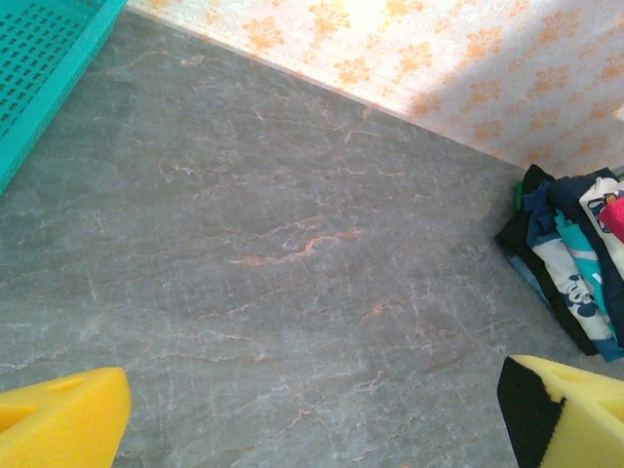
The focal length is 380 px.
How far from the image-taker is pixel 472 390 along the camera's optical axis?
0.479 metres

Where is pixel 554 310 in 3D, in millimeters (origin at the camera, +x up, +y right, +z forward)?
(-119, 389, 598)

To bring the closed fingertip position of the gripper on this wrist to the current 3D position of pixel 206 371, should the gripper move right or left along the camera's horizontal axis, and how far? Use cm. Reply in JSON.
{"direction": "left", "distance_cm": 9.5}

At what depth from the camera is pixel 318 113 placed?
56.3 cm

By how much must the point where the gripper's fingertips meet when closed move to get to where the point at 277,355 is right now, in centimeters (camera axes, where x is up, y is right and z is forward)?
(-8.8, -3.1, 29.5)

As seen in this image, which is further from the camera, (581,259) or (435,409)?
(581,259)

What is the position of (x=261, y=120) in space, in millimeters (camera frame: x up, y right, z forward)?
(152, -60, 510)

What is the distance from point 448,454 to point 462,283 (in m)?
0.226

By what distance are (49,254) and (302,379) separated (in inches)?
10.40

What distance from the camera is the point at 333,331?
16.84 inches

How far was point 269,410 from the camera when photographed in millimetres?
364

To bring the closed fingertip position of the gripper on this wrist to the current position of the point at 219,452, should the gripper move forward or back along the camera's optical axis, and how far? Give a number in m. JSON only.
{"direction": "forward", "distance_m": 0.238}

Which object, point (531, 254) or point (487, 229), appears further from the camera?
point (487, 229)

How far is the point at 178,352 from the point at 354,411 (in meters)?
0.191

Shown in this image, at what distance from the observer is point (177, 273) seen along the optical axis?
1.243ft

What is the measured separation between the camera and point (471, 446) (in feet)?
1.463

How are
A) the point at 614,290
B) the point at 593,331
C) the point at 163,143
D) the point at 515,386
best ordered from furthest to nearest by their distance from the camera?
1. the point at 593,331
2. the point at 614,290
3. the point at 163,143
4. the point at 515,386

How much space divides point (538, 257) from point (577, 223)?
69mm

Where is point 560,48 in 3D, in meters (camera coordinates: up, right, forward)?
(0.268, 0.362, 0.544)

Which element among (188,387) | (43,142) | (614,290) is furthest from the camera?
(614,290)

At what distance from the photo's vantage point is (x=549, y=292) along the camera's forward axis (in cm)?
58.6

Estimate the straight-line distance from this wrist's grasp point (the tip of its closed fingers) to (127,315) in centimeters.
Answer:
30.1

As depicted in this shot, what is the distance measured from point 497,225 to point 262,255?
1.420 ft

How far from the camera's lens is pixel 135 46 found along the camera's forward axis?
0.468 m

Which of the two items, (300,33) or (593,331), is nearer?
(300,33)

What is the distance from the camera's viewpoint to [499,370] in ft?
1.689

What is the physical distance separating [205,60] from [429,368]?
1.603 ft
